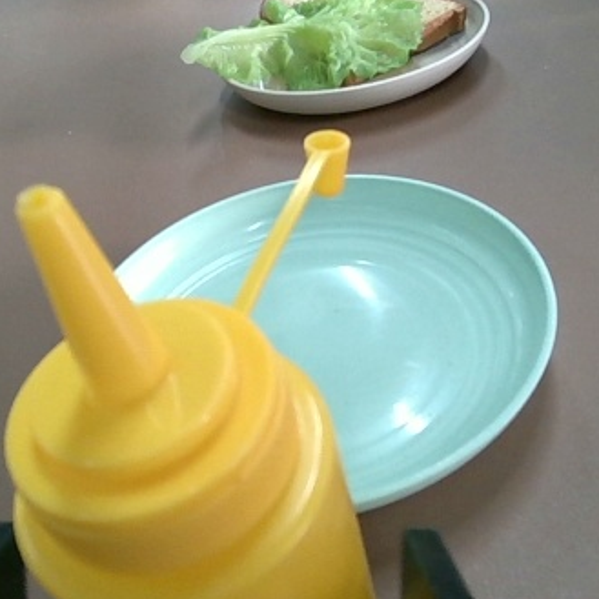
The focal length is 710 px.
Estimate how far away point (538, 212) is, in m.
0.349
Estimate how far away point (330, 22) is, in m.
0.494
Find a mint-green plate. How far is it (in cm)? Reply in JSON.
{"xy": [408, 295], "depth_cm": 31.1}
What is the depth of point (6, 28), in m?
0.835
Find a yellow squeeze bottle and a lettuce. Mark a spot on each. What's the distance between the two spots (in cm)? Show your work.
Yellow squeeze bottle: at (184, 519), depth ≈ 8.1 cm
Lettuce: at (359, 31), depth ≈ 49.3 cm
Offset in the image plane ≈ 22.1 cm
Depth offset = 49.3 - 8.1 = 41.2 cm
Straight-line distance = √(offset in the image plane² + depth offset²) = √(22.1² + 41.2²) = 46.8 cm
